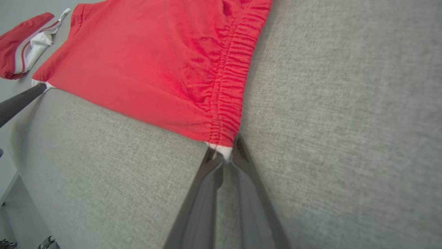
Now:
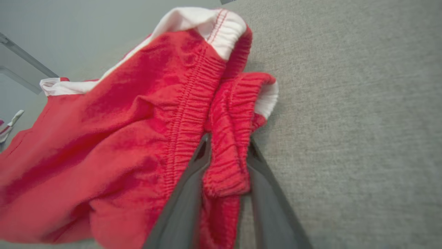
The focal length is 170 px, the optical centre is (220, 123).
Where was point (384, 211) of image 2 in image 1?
[327, 108]
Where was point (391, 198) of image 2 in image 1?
[337, 101]
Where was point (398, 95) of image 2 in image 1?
[391, 28]
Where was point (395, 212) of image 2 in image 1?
[335, 110]
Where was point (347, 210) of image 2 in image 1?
[300, 103]
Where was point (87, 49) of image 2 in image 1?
out of view
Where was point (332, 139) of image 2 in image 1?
[314, 54]
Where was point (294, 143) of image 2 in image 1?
[282, 52]
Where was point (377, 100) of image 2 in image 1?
[370, 29]
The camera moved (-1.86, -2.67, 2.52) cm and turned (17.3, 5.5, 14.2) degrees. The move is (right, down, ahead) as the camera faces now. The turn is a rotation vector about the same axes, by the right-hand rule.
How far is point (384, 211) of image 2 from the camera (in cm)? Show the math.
In image 1: (327, 108)
Lens distortion: too large to triangulate
Estimated depth ~ 6.2 cm
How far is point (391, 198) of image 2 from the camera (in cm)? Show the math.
In image 1: (337, 101)
Lens distortion: too large to triangulate
Estimated depth ~ 6.3 cm
